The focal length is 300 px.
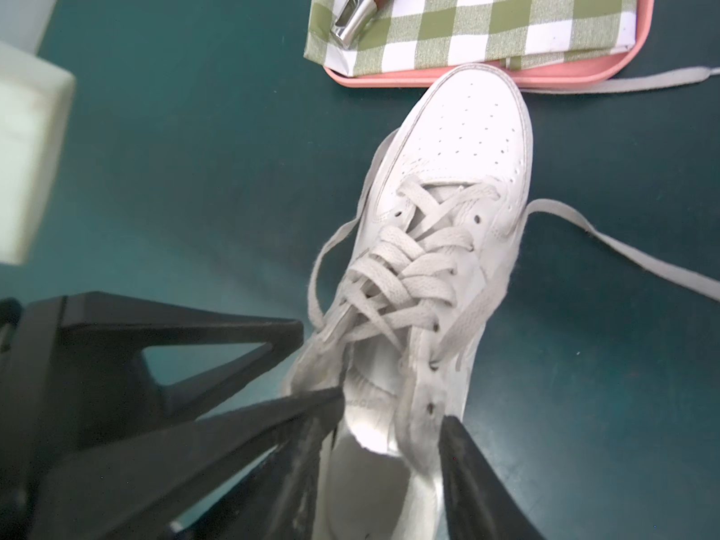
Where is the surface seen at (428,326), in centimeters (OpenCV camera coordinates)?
(2.5, 1.9, 11.1)

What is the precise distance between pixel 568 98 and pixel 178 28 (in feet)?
1.253

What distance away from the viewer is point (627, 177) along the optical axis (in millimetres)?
181

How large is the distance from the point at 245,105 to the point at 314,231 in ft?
0.458

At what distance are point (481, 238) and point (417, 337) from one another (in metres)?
0.057

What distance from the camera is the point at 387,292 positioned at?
0.119 m

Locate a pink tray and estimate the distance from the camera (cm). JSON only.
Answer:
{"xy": [634, 54], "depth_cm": 17.5}

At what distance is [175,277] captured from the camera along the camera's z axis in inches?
11.58

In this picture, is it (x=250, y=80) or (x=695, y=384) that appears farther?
(x=250, y=80)

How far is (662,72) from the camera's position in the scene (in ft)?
0.590

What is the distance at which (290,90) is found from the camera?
271 mm

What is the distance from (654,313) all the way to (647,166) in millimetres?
83

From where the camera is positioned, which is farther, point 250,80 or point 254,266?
point 250,80

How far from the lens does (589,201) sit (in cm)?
18.7

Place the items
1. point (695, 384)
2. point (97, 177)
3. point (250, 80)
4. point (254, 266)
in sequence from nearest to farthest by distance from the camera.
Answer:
1. point (695, 384)
2. point (254, 266)
3. point (250, 80)
4. point (97, 177)

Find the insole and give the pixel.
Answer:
(370, 468)

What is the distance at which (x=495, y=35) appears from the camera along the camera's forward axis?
7.85 inches

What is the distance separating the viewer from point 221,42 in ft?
0.997

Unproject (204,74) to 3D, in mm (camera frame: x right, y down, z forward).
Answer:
(-156, -184, 307)

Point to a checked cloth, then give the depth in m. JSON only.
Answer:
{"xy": [470, 32], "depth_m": 0.206}
